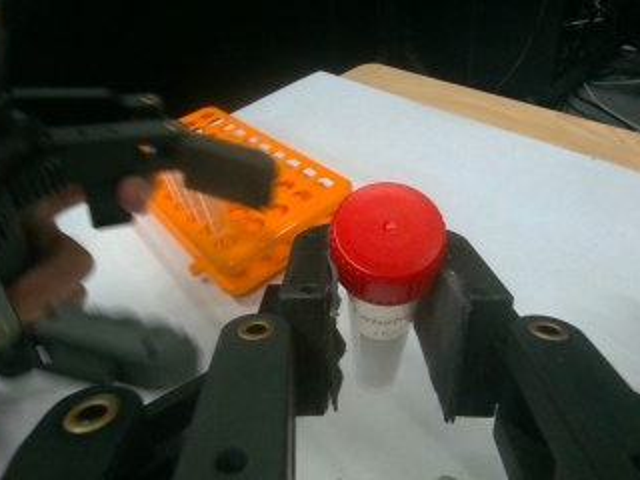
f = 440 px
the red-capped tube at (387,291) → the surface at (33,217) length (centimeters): 16.2
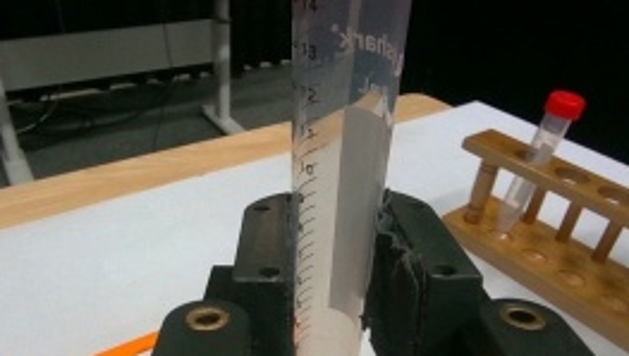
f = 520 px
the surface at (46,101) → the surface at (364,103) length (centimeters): 225.1
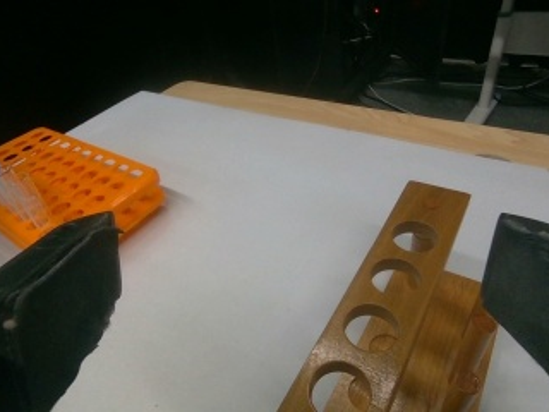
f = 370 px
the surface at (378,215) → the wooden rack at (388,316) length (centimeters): 17.7
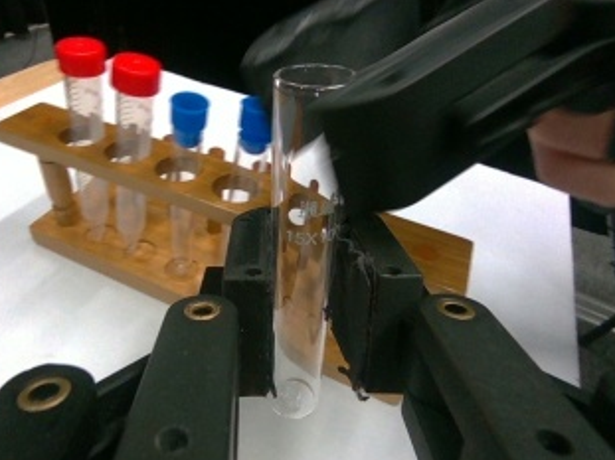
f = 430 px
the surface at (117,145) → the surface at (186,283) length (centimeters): 8.6
